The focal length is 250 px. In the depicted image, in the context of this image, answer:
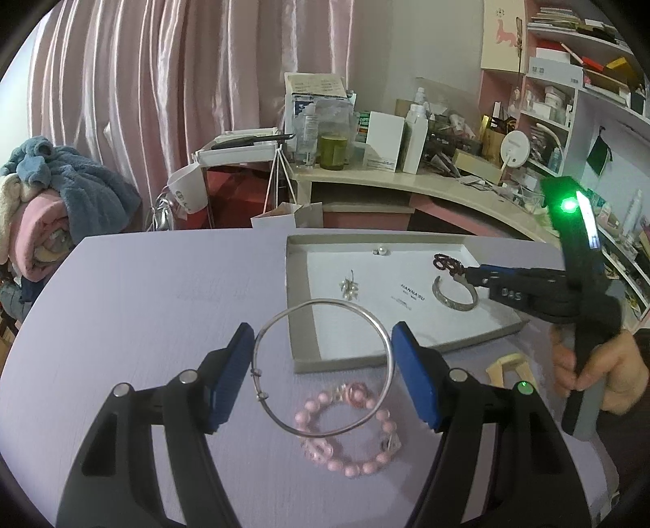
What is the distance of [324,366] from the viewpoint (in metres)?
0.205

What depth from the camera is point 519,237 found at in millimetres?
630

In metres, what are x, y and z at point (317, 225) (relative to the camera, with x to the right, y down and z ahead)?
(-0.018, -0.115, 0.706)

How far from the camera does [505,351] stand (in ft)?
0.764

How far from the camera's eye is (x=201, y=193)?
1.824 feet

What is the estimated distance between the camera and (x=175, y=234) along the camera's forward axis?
374 millimetres

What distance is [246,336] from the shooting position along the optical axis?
11.0cm

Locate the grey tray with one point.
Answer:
(298, 317)

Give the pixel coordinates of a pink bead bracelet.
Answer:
(349, 430)

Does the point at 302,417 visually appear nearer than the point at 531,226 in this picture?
Yes

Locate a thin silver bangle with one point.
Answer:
(388, 345)

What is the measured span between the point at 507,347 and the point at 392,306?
0.541 ft

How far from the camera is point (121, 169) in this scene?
765mm

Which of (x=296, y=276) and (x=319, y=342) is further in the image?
(x=296, y=276)

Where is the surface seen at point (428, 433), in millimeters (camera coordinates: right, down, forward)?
(90, 146, 167)

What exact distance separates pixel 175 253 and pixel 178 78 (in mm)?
787

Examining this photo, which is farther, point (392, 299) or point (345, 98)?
point (345, 98)

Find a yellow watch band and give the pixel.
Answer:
(508,365)

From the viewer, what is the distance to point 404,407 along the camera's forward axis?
0.619ft

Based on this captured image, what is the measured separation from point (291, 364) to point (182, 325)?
0.129 meters

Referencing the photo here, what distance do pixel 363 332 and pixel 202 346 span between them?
0.550ft
